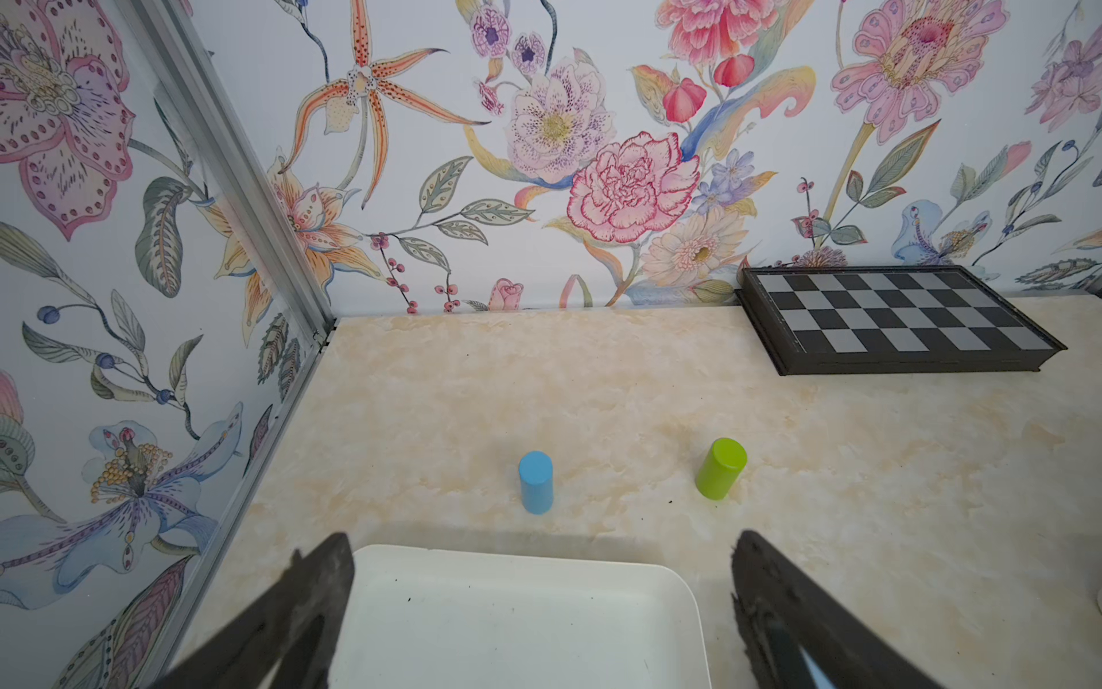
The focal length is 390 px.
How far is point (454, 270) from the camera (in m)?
0.546
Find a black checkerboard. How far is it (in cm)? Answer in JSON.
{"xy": [927, 319], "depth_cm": 47.8}
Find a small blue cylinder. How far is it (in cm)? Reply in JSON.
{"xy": [537, 472], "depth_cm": 33.0}
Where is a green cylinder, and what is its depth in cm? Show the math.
Pixel: (725, 463)
Endpoints: (707, 497), (735, 441)
Span in pixels = sqrt((735 - 707)^2 + (497 - 441)^2) = 63 px
True span: about 5.9 cm
Depth = focal length * true span / span in pixels = 390 * 5.9 / 63 = 36.5 cm
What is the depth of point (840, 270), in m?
0.552
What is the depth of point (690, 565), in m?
0.330
